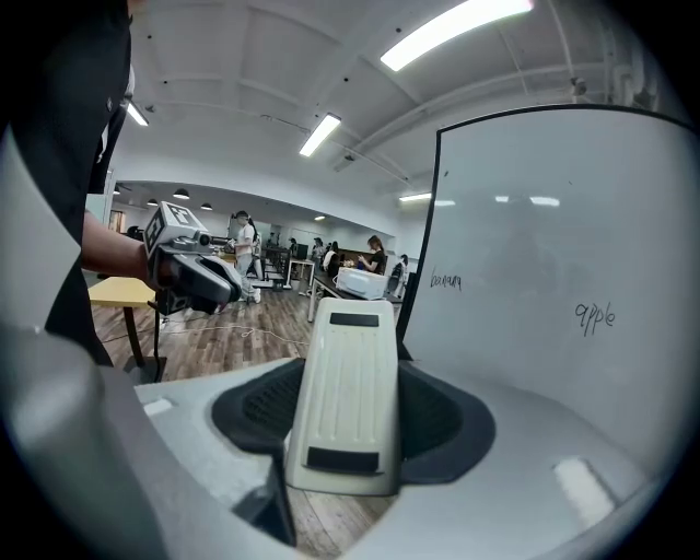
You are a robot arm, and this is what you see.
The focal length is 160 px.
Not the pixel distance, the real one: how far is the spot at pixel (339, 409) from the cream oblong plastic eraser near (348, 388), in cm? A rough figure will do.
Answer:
~1 cm
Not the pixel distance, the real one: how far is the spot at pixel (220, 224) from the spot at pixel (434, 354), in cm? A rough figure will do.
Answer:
~575 cm
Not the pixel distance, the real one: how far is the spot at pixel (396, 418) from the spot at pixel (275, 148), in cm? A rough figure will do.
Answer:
~484 cm
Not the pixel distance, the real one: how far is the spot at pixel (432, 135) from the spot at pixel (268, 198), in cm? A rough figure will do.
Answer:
~385 cm
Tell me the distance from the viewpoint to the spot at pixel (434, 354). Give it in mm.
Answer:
~492 mm
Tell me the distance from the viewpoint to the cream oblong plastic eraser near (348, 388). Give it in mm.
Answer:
~76 mm
